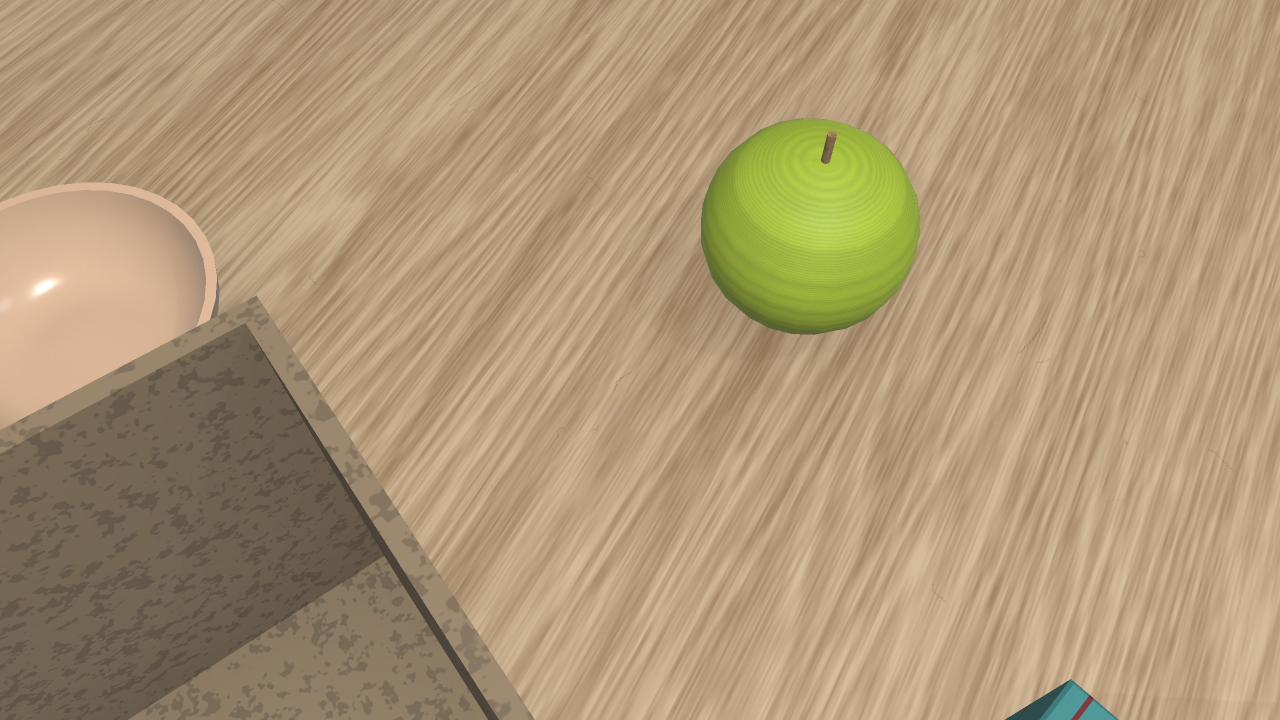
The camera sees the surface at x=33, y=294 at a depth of 31.0 cm.
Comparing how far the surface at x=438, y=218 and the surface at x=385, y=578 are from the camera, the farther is the surface at x=438, y=218.
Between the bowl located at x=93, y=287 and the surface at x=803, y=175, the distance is 21.9 cm.
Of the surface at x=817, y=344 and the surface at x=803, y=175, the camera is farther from the surface at x=817, y=344.
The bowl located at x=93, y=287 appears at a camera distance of 31.4 cm.
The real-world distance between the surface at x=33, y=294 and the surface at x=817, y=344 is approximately 24.1 cm.
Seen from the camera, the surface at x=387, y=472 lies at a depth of 28.9 cm.
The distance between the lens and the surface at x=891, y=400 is 30.3 cm.
